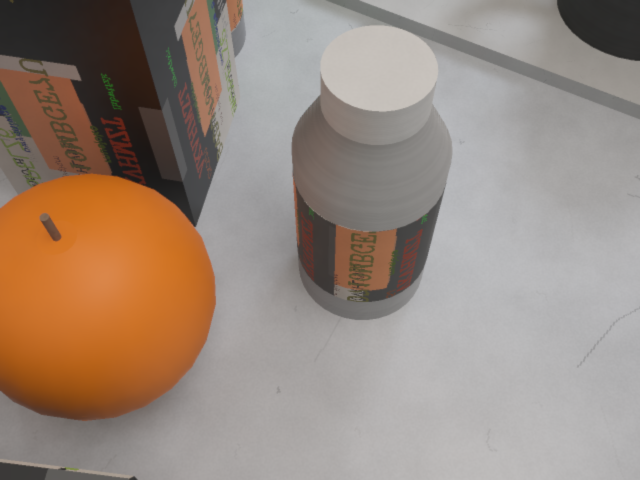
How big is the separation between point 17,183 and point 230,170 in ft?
0.271

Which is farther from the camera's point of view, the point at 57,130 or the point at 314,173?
the point at 57,130

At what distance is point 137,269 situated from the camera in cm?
19.2

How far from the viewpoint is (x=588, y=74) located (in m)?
0.307

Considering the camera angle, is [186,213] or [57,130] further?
[186,213]

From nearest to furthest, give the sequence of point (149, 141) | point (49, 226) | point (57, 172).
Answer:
point (49, 226)
point (149, 141)
point (57, 172)

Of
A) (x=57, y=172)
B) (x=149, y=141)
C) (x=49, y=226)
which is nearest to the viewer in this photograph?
(x=49, y=226)

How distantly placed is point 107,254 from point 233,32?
156 millimetres

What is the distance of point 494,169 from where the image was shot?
290 millimetres

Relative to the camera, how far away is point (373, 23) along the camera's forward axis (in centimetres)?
33.4

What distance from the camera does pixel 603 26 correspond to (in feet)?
0.998

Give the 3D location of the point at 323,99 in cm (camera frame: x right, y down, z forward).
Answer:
(0.1, -3.6, 18.3)

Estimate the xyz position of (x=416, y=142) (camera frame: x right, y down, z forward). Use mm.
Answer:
(26, -26, 187)

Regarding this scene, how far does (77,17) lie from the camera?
19.0cm

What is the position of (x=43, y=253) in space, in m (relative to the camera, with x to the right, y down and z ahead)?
(-0.074, 0.004, 0.189)

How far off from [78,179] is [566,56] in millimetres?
218

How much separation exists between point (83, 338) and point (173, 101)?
8.2cm

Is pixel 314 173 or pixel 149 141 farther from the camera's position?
pixel 149 141

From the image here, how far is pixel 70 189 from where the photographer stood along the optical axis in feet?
0.668

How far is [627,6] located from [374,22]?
0.110m

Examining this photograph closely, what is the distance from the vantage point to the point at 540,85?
314mm

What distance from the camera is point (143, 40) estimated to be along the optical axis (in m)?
0.194

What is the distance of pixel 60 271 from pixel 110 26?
67 millimetres
